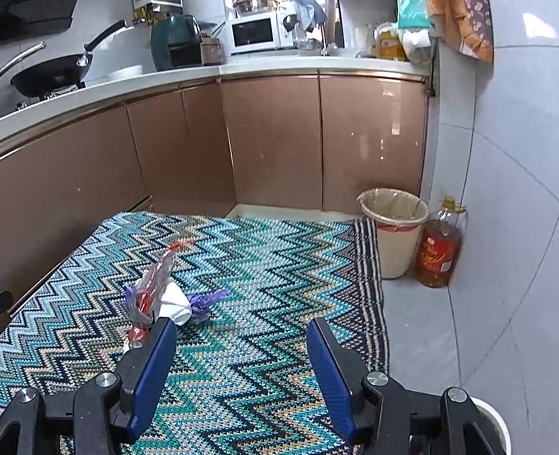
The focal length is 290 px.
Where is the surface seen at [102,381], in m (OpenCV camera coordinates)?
(-0.051, 0.045, 0.063)

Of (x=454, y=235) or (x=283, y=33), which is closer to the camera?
(x=454, y=235)

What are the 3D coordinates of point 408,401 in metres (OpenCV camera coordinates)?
(0.039, 0.047, 0.064)

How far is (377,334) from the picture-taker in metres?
0.314

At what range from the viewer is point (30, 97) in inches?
25.63

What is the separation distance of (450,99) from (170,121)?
3.231 ft

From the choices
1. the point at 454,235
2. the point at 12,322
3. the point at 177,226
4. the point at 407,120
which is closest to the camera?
the point at 12,322

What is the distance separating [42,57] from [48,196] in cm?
85.9

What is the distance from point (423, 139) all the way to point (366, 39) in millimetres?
766

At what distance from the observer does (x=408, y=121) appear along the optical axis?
1044 millimetres

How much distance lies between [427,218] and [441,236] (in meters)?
0.082

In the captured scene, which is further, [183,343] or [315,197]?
[315,197]

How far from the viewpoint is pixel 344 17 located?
1.312 meters

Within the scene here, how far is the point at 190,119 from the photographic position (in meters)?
1.012

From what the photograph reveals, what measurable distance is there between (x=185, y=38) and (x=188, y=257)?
1208 mm

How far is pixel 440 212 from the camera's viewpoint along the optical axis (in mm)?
939

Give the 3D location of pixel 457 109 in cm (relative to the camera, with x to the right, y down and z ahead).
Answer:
(63.7, -42.0, 80.3)

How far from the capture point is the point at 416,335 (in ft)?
2.744

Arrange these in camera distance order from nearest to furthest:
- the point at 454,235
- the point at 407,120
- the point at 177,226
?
the point at 177,226
the point at 454,235
the point at 407,120

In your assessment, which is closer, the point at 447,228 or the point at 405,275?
the point at 447,228

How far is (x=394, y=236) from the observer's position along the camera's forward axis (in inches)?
37.56

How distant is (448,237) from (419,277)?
0.212 m

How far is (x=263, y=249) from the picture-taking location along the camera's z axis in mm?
477
